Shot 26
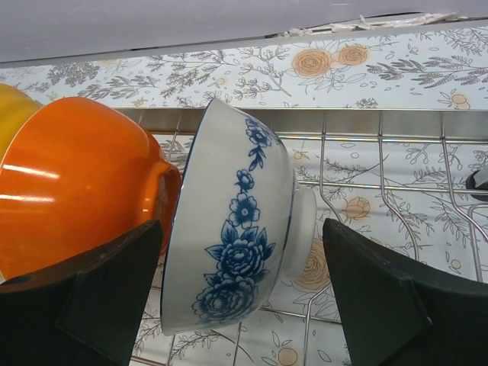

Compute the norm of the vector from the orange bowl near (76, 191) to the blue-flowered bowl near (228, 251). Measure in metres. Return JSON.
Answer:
{"estimate_m": 0.075}
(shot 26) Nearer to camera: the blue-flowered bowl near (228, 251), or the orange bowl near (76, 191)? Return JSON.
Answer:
{"estimate": "blue-flowered bowl"}
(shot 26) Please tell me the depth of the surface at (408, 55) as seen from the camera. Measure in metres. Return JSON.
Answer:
{"estimate_m": 0.283}
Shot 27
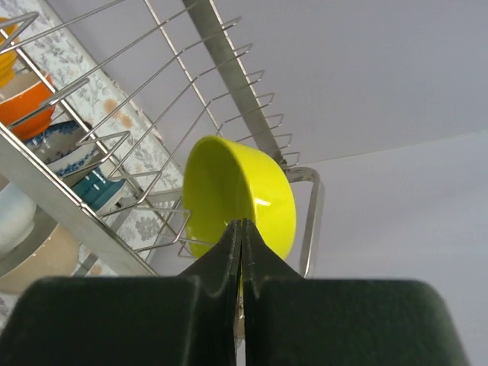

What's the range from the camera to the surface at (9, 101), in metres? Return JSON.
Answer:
{"estimate_m": 0.329}
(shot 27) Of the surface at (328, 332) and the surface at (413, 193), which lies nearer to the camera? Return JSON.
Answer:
{"estimate": "surface at (328, 332)"}
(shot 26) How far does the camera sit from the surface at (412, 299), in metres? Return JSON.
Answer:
{"estimate_m": 0.071}
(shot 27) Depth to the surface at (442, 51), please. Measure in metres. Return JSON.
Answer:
{"estimate_m": 0.458}
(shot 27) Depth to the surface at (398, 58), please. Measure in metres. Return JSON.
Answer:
{"estimate_m": 0.480}
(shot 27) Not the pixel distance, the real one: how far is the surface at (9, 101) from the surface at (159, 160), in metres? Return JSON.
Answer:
{"estimate_m": 0.388}
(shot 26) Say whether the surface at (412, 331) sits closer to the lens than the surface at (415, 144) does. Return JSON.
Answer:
{"estimate": true}
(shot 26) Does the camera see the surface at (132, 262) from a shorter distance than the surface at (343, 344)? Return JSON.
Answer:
{"estimate": true}
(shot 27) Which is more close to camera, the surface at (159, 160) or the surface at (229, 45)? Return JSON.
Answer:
{"estimate": "surface at (229, 45)"}
